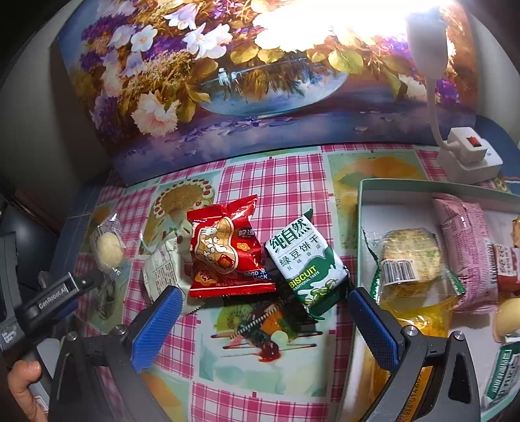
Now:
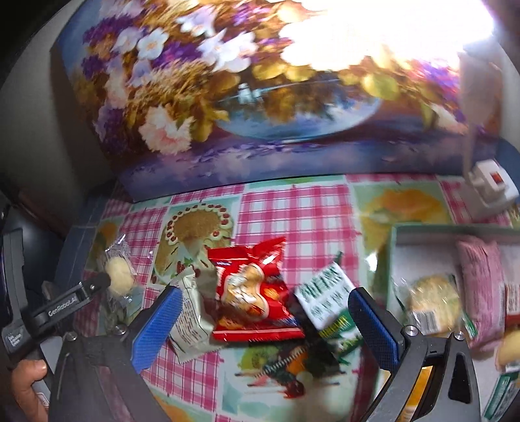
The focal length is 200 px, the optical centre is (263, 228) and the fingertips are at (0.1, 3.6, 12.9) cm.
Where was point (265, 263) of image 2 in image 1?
[237, 216]
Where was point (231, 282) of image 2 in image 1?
[203, 232]
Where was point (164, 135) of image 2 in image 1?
[153, 118]
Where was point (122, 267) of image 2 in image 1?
[112, 241]
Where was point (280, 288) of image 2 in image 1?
[254, 244]
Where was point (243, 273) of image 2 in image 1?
[215, 225]
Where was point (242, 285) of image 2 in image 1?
[214, 235]
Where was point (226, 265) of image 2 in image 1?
[201, 222]
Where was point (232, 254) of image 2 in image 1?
[208, 213]
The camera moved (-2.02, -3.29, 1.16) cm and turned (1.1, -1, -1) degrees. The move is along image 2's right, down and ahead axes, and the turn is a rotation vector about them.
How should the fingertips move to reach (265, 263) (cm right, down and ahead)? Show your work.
Same point in image 1: (237, 216)
Lens distortion: small
Corrected for the turn = (237, 216) rotated by (-1.1, 1, 1) degrees = (241, 219)
Shift in y = 219 − 263 = -44 px
Pixels from centre = 219 − 228 = -9 px
Depth = (focal length × move down − pixels from centre × move ahead) ÷ shift = (200 × (-3.29) − (-9) × 1.16) ÷ (-44) = (-658 − (-10.44)) ÷ (-44) = -647.56 ÷ (-44) = 14.7 cm
Right of the camera = (x − centre x) × depth ÷ focal length = (265 − 263) × 14.7 ÷ 200 = 0.1 cm
Down from the camera = (y − centre y) × depth ÷ focal length = (263 − 228) × 14.7 ÷ 200 = 2.6 cm
Offset = (right, down, depth) − fingertips = (0.1, 2.6, 14.7) − (0.1, 3.6, 12.9) = (0.0, -1.0, 1.8) cm
Is that point where the fingertips would close? no
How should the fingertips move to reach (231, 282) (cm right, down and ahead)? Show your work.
Same point in image 1: (203, 232)
Lens distortion: small
Corrected for the turn = (203, 232) rotated by (-1.1, 1, 1) degrees = (207, 235)
Shift in y = 235 − 282 = -47 px
Pixels from centre = 235 − 228 = 7 px
Depth = (focal length × move down − pixels from centre × move ahead) ÷ shift = (200 × (-3.29) − 7 × 1.16) ÷ (-47) = (-658 − 8.12) ÷ (-47) = -666.12 ÷ (-47) = 14.2 cm
Right of the camera ≈ -2.4 cm
Down from the camera ≈ 4.0 cm
Offset = (right, down, depth) − fingertips = (-2.4, 4.0, 14.2) − (0.1, 3.6, 12.9) = (-2.5, 0.4, 1.3) cm
Is that point where the fingertips would close? maybe
